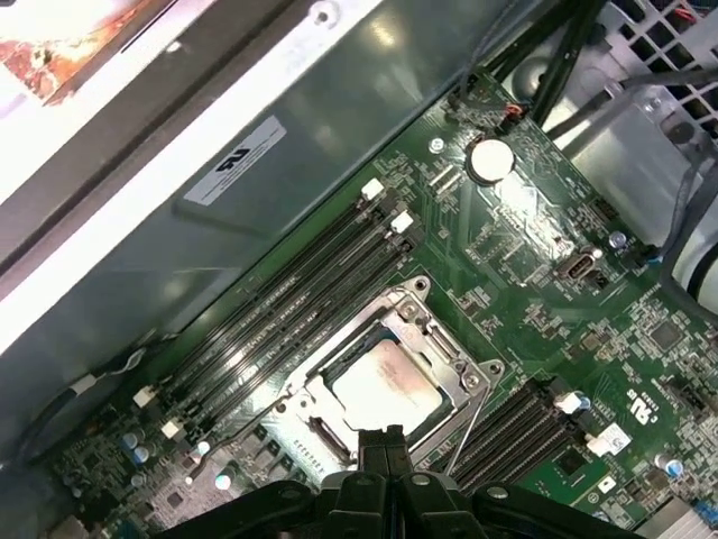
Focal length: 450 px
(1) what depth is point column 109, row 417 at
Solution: 22.9 cm
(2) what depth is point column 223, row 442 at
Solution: 22.6 cm
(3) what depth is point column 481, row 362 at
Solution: 22.2 cm
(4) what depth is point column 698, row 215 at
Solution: 16.9 cm
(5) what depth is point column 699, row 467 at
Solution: 21.9 cm
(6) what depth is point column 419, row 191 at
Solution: 22.1 cm
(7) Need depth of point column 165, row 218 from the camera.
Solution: 10.9 cm
